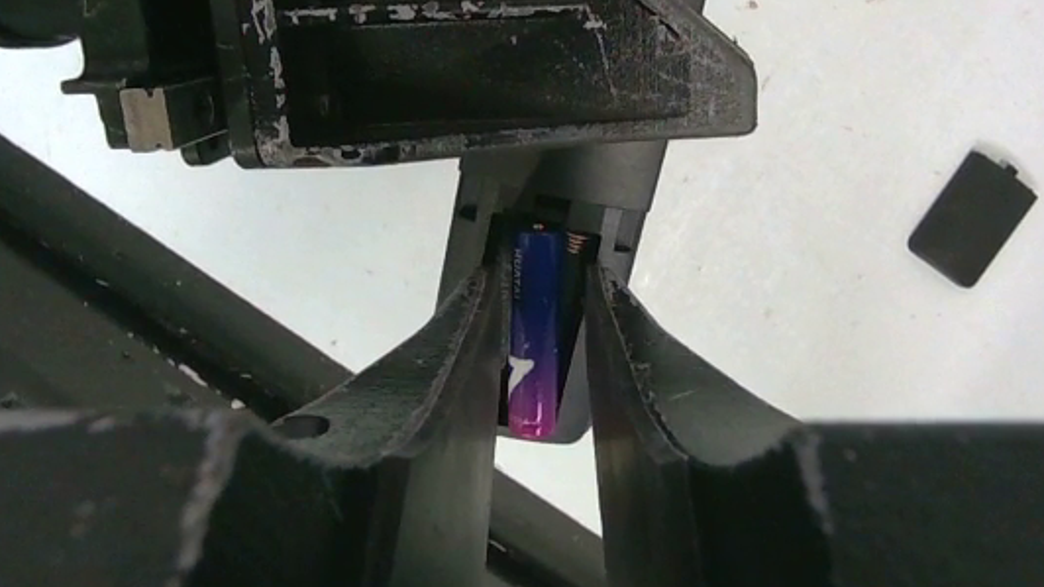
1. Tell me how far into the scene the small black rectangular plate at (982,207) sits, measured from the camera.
Roughly 36.9 centimeters.
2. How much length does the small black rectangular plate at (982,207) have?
Best guess, 6.0 centimeters.
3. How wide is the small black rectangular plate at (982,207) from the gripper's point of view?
Probably around 3.9 centimeters.
